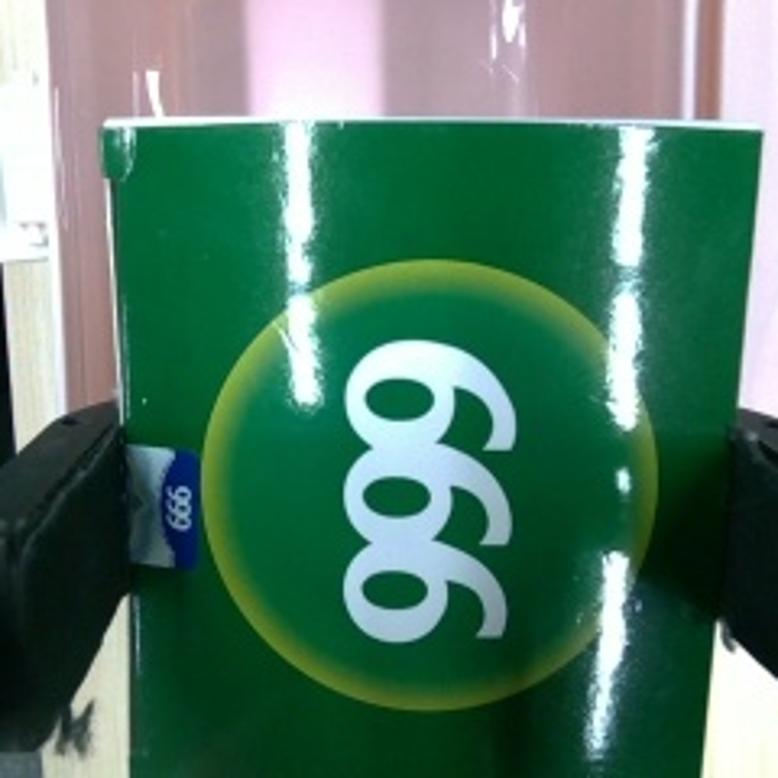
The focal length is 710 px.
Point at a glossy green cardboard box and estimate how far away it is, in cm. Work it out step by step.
Location: (429, 299)
Edges: (183, 448), (724, 448)
Span in the image = 724 − 183 = 541 px
Real span ≈ 6.5 cm
Depth = focal length × real span ÷ span in the image = 710 × 6.5 ÷ 541 = 8.5 cm
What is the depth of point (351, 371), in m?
0.083
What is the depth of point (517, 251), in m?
0.080
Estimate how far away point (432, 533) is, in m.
0.085
